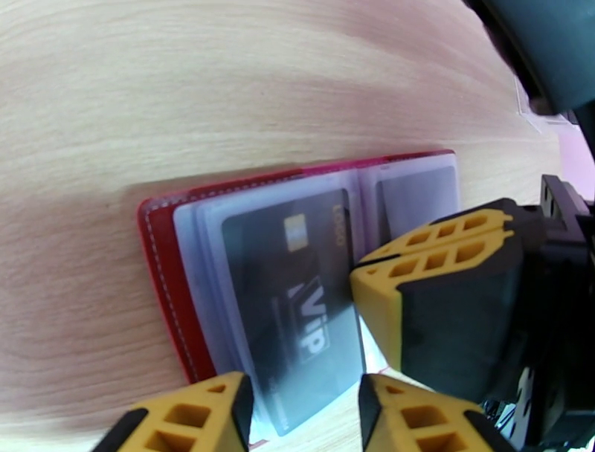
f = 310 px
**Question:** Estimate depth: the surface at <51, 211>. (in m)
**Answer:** 0.069 m

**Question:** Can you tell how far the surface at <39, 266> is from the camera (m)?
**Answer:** 0.067 m

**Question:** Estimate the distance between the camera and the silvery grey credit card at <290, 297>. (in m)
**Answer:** 0.103 m

